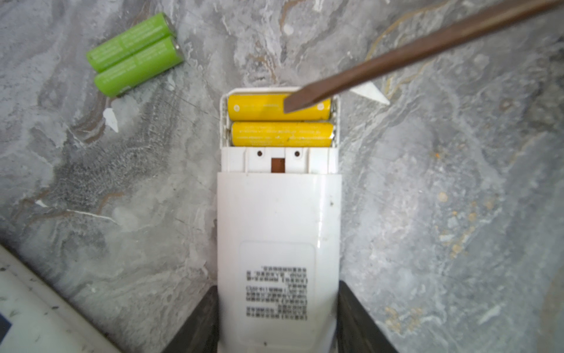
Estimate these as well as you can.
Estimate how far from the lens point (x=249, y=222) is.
~8.1 centimeters
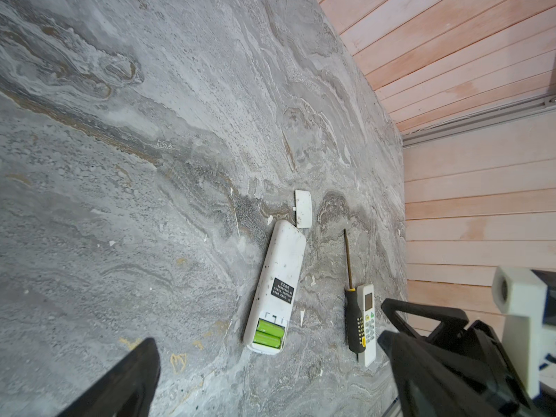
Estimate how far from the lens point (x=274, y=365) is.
~26.3 centimeters
